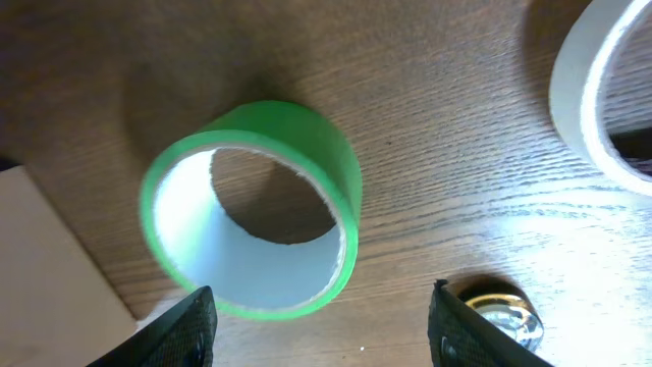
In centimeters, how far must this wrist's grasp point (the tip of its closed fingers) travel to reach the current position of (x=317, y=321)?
13.6

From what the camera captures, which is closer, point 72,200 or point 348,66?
point 348,66

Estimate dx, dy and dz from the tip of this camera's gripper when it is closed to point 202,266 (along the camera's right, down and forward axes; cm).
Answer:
(-5.8, 0.5, 6.3)

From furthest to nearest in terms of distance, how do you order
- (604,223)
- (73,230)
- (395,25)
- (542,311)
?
(73,230), (542,311), (604,223), (395,25)

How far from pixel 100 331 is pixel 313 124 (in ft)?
0.66

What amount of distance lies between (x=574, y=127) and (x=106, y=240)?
0.26m

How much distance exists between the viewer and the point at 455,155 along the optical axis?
0.514 ft

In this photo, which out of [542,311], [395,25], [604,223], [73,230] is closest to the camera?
[395,25]

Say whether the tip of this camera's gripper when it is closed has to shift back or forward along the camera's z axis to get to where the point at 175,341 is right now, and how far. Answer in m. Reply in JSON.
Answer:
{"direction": "back", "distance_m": 0.025}

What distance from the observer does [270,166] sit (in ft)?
0.57

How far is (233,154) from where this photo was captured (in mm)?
174

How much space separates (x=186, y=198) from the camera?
156mm

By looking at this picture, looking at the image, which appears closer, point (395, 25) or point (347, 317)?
point (395, 25)

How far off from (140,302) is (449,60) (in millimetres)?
250

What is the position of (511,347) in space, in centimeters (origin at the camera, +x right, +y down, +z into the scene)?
(3.6, 3.1, 6.2)

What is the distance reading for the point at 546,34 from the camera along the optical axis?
0.13 metres

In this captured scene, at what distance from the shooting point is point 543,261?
174mm

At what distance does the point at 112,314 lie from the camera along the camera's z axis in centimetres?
22.6

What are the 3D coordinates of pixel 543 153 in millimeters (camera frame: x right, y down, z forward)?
(101, -13, 150)

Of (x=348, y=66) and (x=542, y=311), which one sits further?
(x=542, y=311)

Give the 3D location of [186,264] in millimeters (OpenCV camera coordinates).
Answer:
(-62, 38, 151)

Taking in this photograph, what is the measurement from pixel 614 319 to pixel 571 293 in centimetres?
3.1

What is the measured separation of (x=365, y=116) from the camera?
15.5cm

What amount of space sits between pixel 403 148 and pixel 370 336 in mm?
131

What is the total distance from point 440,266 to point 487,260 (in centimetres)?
2.5

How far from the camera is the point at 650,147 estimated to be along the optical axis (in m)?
0.14

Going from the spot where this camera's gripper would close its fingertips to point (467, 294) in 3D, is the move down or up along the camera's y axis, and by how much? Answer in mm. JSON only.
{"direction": "down", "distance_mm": 30}
